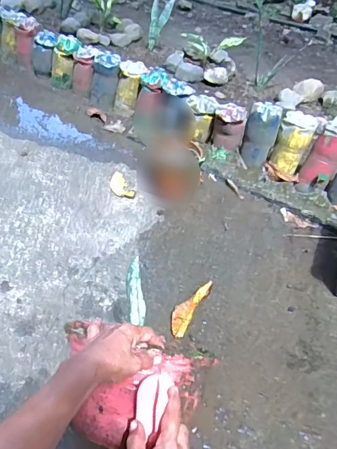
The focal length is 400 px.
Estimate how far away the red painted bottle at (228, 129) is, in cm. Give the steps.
Edge pixels: (233, 103), (224, 149)
Real span ≈ 14.0 cm
Span in the image = sqrt((233 - 224)^2 + (149 - 103)^2) = 47 px
Depth = focal length * real span / span in the image = 400 * 14.0 / 47 = 119.1 cm
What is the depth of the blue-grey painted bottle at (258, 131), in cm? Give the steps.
Edge pixels: (268, 102), (252, 168)
Real span ≈ 20.0 cm
Span in the image = sqrt((268 - 252)^2 + (168 - 102)^2) = 68 px
Depth = focal length * real span / span in the image = 400 * 20.0 / 68 = 117.6 cm
